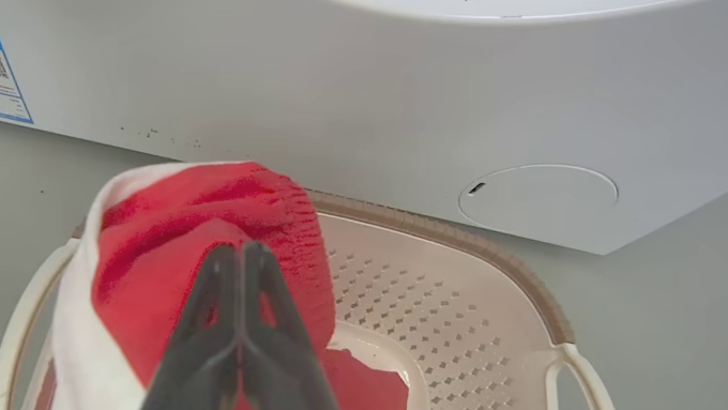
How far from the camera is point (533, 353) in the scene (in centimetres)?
34.4

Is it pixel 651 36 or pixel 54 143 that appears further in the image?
pixel 54 143

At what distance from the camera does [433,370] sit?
0.41 m

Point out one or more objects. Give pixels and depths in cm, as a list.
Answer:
- basket (479, 371): 37.9 cm
- clothes (169, 223): 13.5 cm

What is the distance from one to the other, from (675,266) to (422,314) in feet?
1.11

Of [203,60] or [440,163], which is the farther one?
[440,163]

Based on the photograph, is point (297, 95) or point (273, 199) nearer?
point (273, 199)

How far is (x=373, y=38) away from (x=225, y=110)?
12.9 cm

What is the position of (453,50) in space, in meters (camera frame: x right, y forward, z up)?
(0.050, 0.326, 0.090)

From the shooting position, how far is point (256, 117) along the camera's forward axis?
39.0 cm

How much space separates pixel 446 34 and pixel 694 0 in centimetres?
11.6

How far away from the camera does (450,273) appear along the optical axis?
0.36 m

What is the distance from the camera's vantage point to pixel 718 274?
23.94 inches

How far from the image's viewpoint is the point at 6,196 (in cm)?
41.3

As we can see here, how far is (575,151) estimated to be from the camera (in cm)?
40.5

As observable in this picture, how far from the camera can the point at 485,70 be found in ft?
1.11

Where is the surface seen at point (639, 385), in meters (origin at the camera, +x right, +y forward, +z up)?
(0.244, 0.516, -0.164)

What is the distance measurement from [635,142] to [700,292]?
282 millimetres
